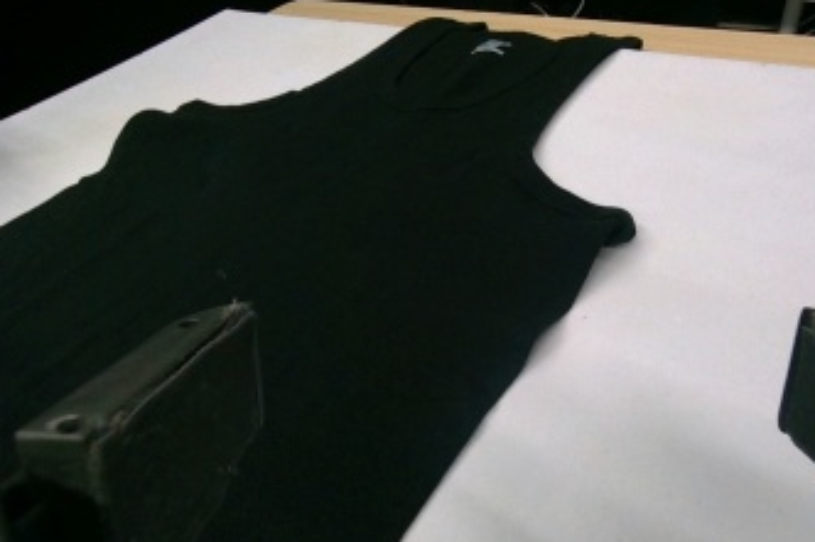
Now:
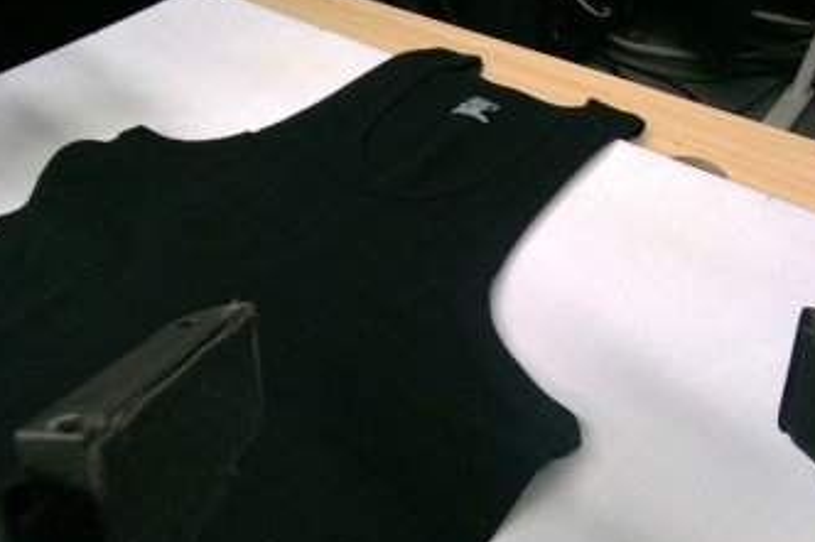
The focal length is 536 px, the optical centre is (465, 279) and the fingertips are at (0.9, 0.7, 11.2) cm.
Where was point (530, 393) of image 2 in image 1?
[580, 206]
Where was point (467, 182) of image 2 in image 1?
[495, 92]
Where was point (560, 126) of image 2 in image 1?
[569, 46]
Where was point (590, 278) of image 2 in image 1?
[618, 135]
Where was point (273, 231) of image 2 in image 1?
[329, 148]
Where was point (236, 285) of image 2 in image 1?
[299, 189]
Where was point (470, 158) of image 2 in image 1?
[494, 77]
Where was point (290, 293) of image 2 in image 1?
[352, 184]
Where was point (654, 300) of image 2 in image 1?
[677, 140]
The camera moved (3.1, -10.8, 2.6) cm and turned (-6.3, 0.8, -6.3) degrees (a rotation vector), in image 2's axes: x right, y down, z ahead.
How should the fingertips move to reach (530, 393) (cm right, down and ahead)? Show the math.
Same point in image 1: (580, 206)
Lens distortion: small
With the camera's turn undone = (580, 206) rotated by (6.3, -0.8, 6.3) degrees = (585, 158)
Parallax in y = 158 - 393 = -235 px
Pixels from centre = 158 - 279 = -121 px
Depth = (focal length * move down - pixels from centre * move ahead) / parallax = (536 * (-10.8) - (-121) * 2.6) / (-235) = (-5788.8 - (-314.6)) / (-235) = -5474.2 / (-235) = 23.3 cm
Right of the camera = (x - centre x) * depth / focal length = (530 - 465) * 23.3 / 536 = 2.8 cm
Down from the camera = (y - centre y) * depth / focal length = (393 - 279) * 23.3 / 536 = 5.0 cm
Offset = (right, down, depth) - fingertips = (2.8, 5.0, 23.3) - (0.9, 0.7, 11.2) = (1.9, 4.3, 12.1) cm
Between the fingers? no
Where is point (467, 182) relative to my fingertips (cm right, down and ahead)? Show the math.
Same point in image 1: (495, 92)
Lens distortion: small
With the camera's turn undone = (495, 92) rotated by (6.3, -0.8, 6.3) degrees = (513, 28)
Parallax in y = 28 - 182 = -154 px
Pixels from centre = 28 - 279 = -251 px
Depth = (focal length * move down - pixels from centre * move ahead) / parallax = (536 * (-10.8) - (-251) * 2.6) / (-154) = (-5788.8 - (-652.6)) / (-154) = -5136.2 / (-154) = 33.4 cm
Right of the camera = (x - centre x) * depth / focal length = (467 - 465) * 33.4 / 536 = 0.1 cm
Down from the camera = (y - centre y) * depth / focal length = (182 - 279) * 33.4 / 536 = -6.0 cm
Offset = (right, down, depth) - fingertips = (0.1, -6.0, 33.4) - (0.9, 0.7, 11.2) = (-0.8, -6.7, 22.2) cm
Between the fingers? no
